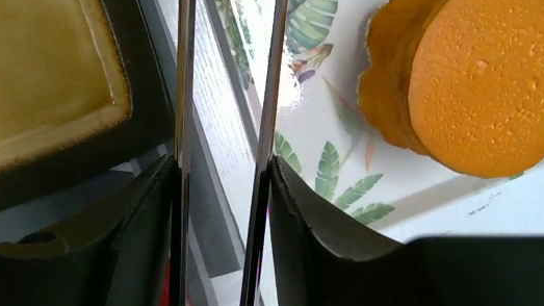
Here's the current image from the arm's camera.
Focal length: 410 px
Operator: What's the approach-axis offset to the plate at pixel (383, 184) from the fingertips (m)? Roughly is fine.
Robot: 0.08 m
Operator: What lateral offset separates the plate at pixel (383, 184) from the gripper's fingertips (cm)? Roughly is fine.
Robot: Right by 12 cm
